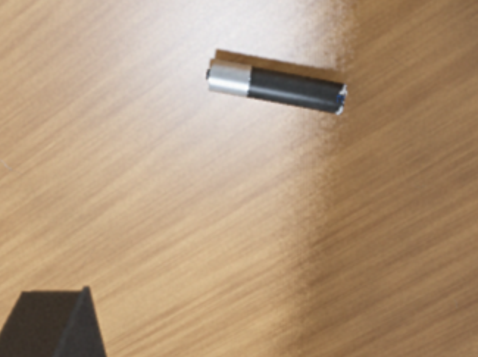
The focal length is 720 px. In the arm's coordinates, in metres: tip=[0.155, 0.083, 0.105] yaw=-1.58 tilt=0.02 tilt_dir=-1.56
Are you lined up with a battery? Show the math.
Battery: pixel (275, 87)
Spot straight below the gripper: (318, 71)
Offset right in the picture ≈ -0.014 m
Offset up in the picture ≈ -0.001 m
Picture right, in the arm's axes = (cos(yaw), sin(yaw)) = (cos(-1.58), sin(-1.58)) = (-0.009, -1.000)
Picture up, in the arm's axes = (-sin(yaw), cos(yaw)) = (1.000, -0.009)
Move = offset right * picture right + offset up * picture up = -0.014 * (-0.009, -1.000) + (-0.001) * (1.000, -0.009) = (-0.001, 0.014) m
Goal = tip + move = (0.155, 0.083) + (-0.001, 0.014) = (0.154, 0.097) m
Distance to move = sqrt((-0.001)^2 + 0.014^2) = 0.014 m
Lined up (within 0.02 m)? 0.014 < 0.02, so yes
